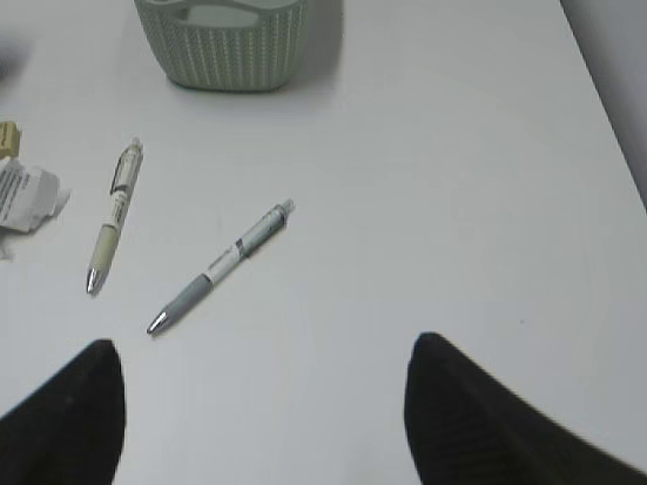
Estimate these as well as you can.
> How far do I shift left or right to line up with the pen near (273, 222)? Reply in plain English.
Measured left/right from the fingertips, the pen near (273, 222) sits 0.9 cm right.
> What is the distance between the camera and the pen near (273, 222)? Reply in plain English.
The depth of the pen near (273, 222) is 42.0 cm.
